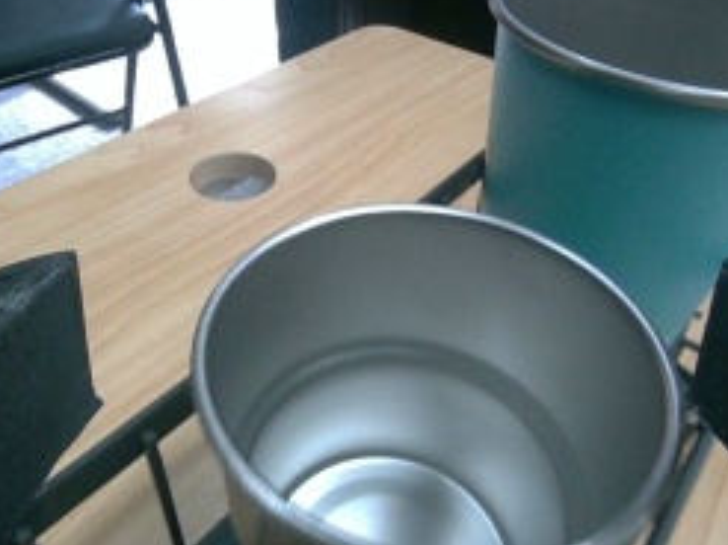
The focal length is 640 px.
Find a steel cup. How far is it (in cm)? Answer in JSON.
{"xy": [436, 407], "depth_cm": 16.0}
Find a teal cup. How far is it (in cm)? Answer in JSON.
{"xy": [652, 152], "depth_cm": 12.6}
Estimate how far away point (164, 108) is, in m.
1.67
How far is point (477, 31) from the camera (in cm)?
142.4
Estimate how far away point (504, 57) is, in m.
0.14
